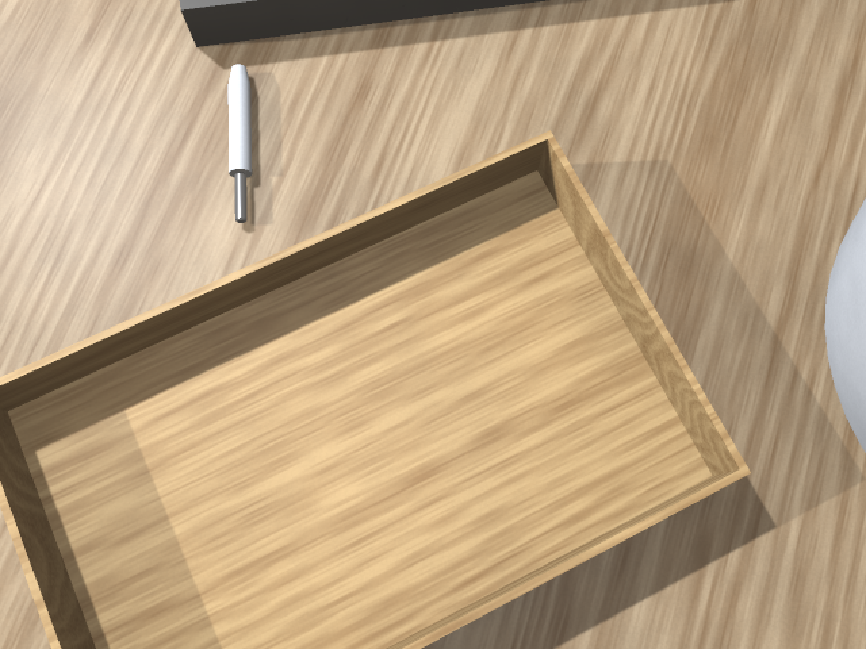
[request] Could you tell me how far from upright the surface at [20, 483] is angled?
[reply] 0°.
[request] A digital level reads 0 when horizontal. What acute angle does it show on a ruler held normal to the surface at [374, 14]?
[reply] 0°.
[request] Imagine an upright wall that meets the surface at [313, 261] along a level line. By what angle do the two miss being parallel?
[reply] 0°.
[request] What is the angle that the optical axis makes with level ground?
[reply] 75°.
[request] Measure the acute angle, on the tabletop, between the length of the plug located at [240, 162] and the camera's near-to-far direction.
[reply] 9°.
